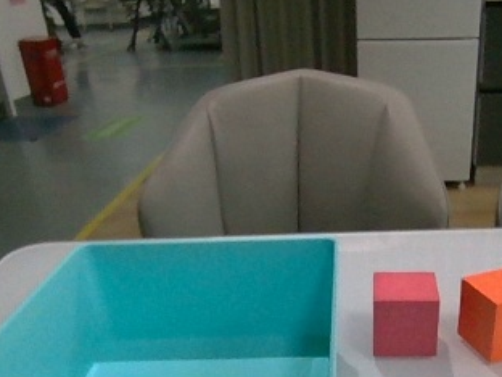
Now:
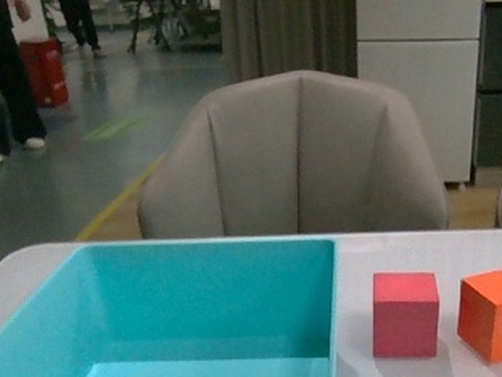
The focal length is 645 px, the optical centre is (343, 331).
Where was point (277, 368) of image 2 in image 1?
[277, 367]
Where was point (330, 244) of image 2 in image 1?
[330, 243]
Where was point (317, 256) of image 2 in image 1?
[317, 255]
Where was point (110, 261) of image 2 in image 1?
[110, 260]
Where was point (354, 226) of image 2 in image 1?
[354, 225]
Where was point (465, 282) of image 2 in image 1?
[466, 281]
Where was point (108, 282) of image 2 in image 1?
[108, 281]
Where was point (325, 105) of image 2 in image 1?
[325, 104]
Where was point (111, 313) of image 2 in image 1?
[111, 312]
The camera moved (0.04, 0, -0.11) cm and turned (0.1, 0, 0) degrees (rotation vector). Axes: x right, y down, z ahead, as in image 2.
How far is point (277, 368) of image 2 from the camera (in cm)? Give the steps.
Same point in image 1: (277, 367)
Lens distortion: small
Without the rotation = (277, 367) rotated by (-0.1, 0, 0) degrees = (277, 368)
Shift in x = 277 - 277 = 0 px, too small to triangulate
Depth by eye ≈ 58.5 cm
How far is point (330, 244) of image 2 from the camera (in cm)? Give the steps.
Same point in image 1: (330, 243)
Lens distortion: small
Without the rotation = (330, 243) rotated by (-0.1, 0, 0) degrees = (330, 244)
Shift in x = 330 - 330 = 0 px, too small to triangulate
Depth by eye ≈ 58.0 cm
